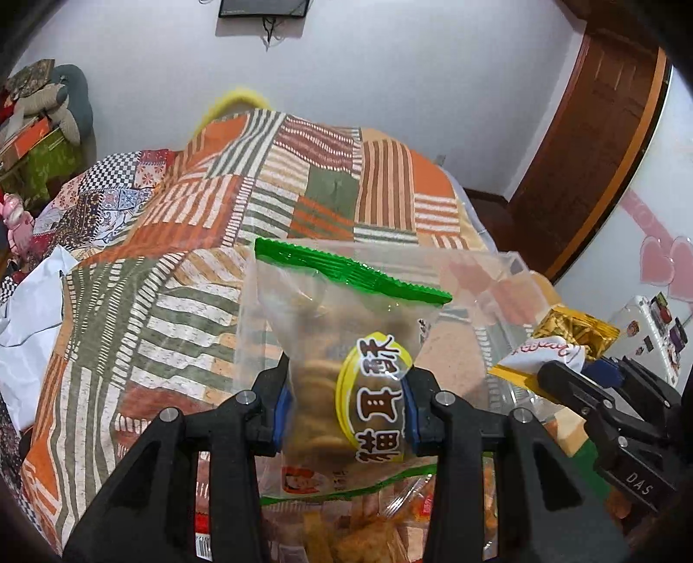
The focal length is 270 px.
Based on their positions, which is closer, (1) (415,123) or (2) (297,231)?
(2) (297,231)

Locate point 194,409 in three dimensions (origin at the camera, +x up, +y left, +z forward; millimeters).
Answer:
(-95, 112, 154)

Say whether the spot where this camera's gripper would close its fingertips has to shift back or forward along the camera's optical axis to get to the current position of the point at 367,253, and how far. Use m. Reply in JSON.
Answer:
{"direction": "forward", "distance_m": 0.071}

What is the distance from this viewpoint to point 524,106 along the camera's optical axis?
1.289 meters

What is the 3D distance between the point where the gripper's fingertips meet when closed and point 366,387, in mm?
53

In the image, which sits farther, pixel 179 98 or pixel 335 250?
pixel 179 98

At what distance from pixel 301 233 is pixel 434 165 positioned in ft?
1.320

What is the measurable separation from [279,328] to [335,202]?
410 millimetres

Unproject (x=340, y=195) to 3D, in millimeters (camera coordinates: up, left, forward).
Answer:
(158, 12, 479)

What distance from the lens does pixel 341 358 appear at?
8.3cm

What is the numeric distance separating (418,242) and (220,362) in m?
0.400

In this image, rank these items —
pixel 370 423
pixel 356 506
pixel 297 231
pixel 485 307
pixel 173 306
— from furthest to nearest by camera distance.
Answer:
1. pixel 297 231
2. pixel 485 307
3. pixel 173 306
4. pixel 356 506
5. pixel 370 423

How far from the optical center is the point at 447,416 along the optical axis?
2.64 inches

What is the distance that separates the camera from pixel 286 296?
9.0cm

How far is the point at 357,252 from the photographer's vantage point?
199 mm

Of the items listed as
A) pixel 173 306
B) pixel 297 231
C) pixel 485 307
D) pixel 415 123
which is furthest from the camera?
pixel 415 123

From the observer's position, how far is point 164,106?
87.5 cm

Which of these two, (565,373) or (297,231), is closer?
(565,373)

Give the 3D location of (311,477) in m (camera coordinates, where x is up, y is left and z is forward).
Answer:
(-0.068, 0.012, 0.073)

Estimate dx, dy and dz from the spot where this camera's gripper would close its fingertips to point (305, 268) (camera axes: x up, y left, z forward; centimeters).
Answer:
(3.9, 1.4, -3.7)

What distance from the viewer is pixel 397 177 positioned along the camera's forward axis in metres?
0.549

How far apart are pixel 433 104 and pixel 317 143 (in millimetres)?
1207

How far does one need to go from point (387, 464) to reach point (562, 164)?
2208 mm

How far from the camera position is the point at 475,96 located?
1.231 m

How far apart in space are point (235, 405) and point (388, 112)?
5.173 ft

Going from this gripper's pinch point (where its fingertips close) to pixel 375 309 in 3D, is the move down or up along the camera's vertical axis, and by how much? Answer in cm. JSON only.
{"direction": "up", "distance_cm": 2.4}

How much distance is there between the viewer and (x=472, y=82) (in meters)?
1.153
